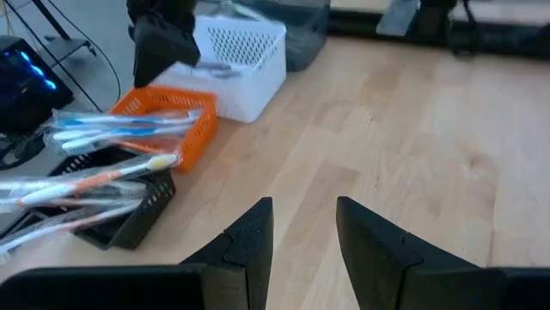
remaining gripper advance to the orange bin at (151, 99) (centimetres)? Format: JSON
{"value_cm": 35.2}

sideways move needed to align with the orange bin (centimetres)? Format: JSON Use signs: + is left.
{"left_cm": 21.3}

Determine whether the toothbrush at (159, 163) is positioned to the right of the gripper in the frame. Format: JSON
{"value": false}

fingertips to the toothbrush at (159, 163), forward component along the approach axis only (centimetres)? Format: JSON
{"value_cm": 19.1}

